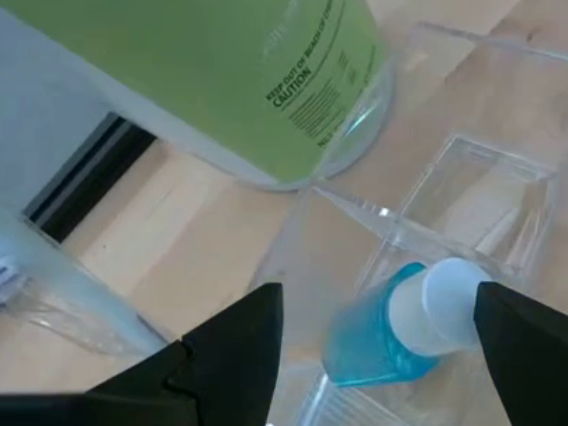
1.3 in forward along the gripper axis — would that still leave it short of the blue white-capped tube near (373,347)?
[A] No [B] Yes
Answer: A
